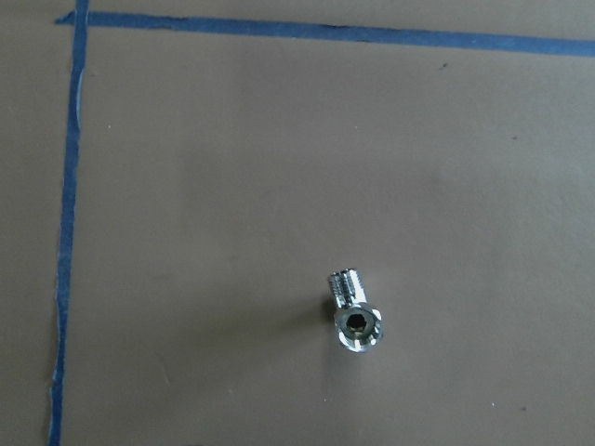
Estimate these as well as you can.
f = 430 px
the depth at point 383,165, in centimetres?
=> I'd estimate 28.0 centimetres.
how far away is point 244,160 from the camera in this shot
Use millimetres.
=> Approximately 284 millimetres.
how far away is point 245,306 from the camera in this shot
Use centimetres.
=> About 28.8 centimetres.
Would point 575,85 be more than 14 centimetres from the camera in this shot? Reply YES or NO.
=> YES
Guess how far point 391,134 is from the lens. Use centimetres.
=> I'd estimate 27.9 centimetres.
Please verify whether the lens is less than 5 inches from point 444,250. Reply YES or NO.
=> NO
